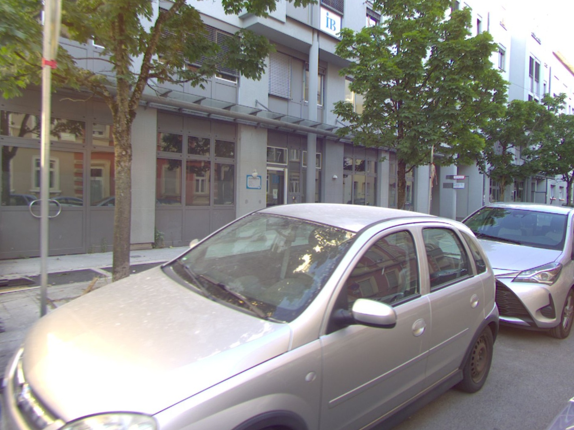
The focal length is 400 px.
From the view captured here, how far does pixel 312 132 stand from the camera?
1313 cm

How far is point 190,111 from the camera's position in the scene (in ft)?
33.9

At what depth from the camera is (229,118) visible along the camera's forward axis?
11.3 meters

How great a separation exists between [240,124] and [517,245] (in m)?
8.34

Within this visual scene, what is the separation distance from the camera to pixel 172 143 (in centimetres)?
1487

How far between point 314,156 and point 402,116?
191 inches

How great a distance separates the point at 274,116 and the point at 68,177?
5.70m

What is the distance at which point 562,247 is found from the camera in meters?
5.09

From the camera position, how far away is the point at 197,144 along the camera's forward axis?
44.7ft

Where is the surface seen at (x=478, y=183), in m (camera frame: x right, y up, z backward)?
(12.47, 2.00, -27.10)

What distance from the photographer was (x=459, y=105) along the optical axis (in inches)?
412

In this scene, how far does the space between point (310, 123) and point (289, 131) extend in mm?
802

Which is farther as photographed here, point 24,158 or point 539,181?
point 539,181

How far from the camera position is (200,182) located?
36.4 ft

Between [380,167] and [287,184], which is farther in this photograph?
[380,167]

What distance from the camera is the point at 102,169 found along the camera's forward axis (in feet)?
64.2

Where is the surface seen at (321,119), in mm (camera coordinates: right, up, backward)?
(1260, 3366, -14714)

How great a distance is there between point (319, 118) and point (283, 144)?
2.21 meters

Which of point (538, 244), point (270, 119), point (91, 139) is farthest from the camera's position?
point (91, 139)

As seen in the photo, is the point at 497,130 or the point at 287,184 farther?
the point at 497,130

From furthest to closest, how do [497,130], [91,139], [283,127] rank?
[497,130], [91,139], [283,127]

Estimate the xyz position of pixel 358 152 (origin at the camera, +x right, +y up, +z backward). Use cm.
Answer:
(287, 245, -1641)

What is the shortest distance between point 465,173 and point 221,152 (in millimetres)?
20544
